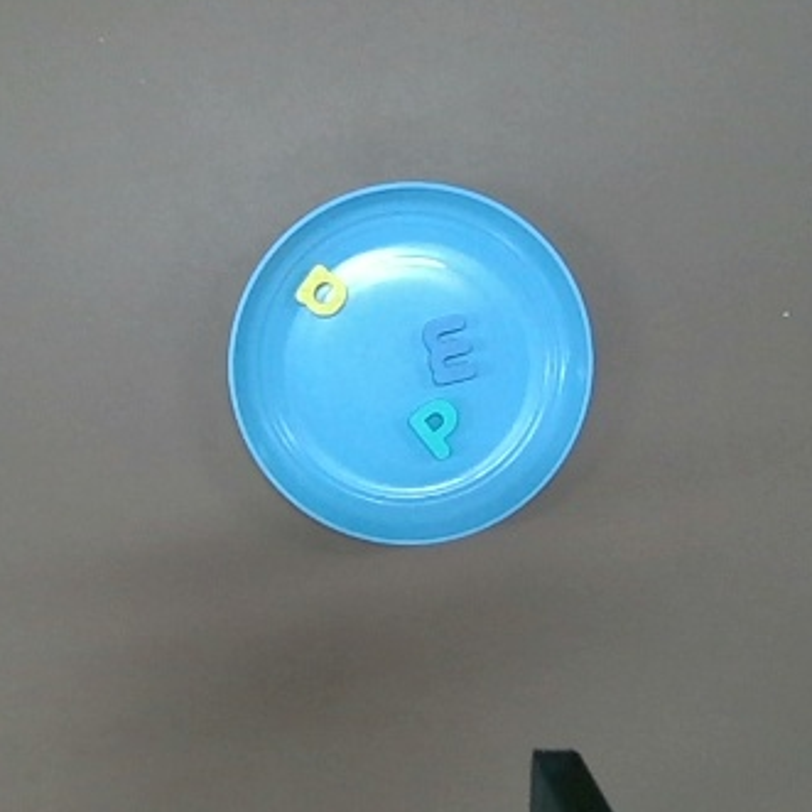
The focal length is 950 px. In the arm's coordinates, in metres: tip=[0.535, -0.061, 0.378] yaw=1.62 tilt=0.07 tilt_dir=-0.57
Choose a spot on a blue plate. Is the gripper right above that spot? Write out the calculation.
Blue plate: at (413, 327)
Spot straight below the gripper: (322, 425)
Error right in the image: about 0.053 m
Error up in the image: about 0.053 m
Image right, in the arm's axes = (cos(yaw), sin(yaw)) = (cos(1.62), sin(1.62)) = (-0.049, 0.999)
Image up, in the arm's axes = (-sin(yaw), cos(yaw)) = (-0.999, -0.049)
Move = error right * image right + error up * image up = 0.053 * (-0.049, 0.999) + 0.053 * (-0.999, -0.049) = (-0.056, 0.050) m
Goal = tip + move = (0.535, -0.061) + (-0.056, 0.050) = (0.479, -0.011) m
Distance to move = sqrt((-0.056)^2 + 0.050^2) = 0.075 m
Lined up (within 0.02 m)? 0.075 >= 0.02, so no
